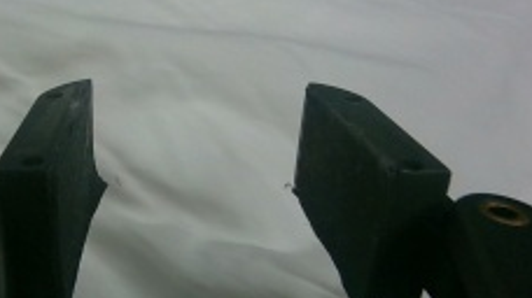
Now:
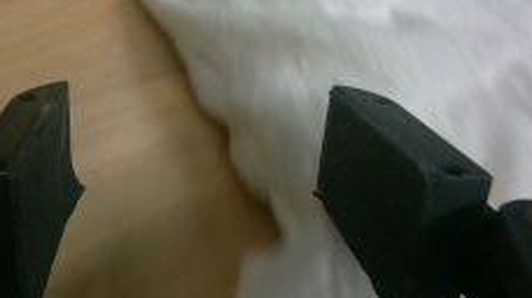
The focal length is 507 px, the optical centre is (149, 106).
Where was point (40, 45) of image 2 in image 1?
out of view
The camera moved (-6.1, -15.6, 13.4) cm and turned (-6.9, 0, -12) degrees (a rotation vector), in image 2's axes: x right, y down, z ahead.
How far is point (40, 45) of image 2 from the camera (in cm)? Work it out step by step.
In image 1: out of view, so can't triangulate
Depth: about 16.0 cm
